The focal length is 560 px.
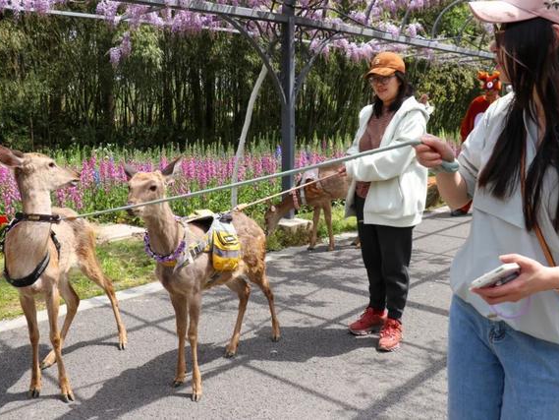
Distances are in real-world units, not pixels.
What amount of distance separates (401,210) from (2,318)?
10.8ft

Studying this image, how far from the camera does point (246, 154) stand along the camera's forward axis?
30.0ft

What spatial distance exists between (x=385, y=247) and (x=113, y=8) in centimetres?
585

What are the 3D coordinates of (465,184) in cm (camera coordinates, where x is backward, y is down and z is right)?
(-185, -8, 61)

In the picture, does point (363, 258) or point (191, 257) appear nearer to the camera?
point (191, 257)

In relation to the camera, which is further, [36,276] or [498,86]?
[498,86]

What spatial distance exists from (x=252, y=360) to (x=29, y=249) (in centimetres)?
167

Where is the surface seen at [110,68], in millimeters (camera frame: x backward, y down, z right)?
(-12587, -3206, -3829)

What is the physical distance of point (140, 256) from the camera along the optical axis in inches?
250

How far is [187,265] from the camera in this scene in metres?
3.41

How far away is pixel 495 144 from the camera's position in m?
1.67

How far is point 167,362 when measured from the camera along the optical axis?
3867mm

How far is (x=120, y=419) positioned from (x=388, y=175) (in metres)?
2.26

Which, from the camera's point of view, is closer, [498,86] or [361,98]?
[498,86]

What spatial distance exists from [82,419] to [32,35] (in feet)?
36.1

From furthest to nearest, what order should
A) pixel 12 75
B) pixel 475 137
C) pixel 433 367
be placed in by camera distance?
1. pixel 12 75
2. pixel 433 367
3. pixel 475 137

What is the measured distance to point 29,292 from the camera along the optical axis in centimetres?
326

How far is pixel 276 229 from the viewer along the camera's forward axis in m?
7.48

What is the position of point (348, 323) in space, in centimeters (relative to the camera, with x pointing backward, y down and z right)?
(-461, 93, 57)

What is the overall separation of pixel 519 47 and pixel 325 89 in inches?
505

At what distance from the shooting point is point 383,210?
12.5 ft

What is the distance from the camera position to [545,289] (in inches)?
56.8

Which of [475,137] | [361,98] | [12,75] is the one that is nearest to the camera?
[475,137]
